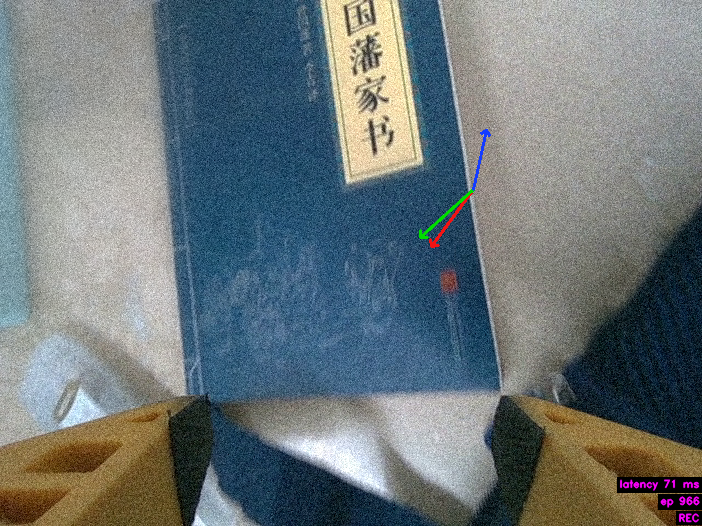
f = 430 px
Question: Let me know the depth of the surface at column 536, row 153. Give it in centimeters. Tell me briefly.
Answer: Looks like 14.8 centimeters.

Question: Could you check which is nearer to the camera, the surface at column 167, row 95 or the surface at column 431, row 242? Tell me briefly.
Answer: The surface at column 431, row 242 is nearer.

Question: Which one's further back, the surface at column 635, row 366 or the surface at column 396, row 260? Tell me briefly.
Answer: The surface at column 396, row 260 is further away.

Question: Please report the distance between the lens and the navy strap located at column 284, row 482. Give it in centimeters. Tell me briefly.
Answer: The camera is 13.8 centimeters from the navy strap located at column 284, row 482.

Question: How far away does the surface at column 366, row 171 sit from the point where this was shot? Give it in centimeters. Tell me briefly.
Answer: The surface at column 366, row 171 sits about 15.6 centimeters away.

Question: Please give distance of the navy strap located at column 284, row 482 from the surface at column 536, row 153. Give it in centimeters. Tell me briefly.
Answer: ~13.8 centimeters

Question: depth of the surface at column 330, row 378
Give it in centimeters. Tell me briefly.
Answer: The surface at column 330, row 378 sits about 15.9 centimeters away.

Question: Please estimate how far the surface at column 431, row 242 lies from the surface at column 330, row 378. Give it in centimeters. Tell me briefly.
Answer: It comes to 6.2 centimeters.

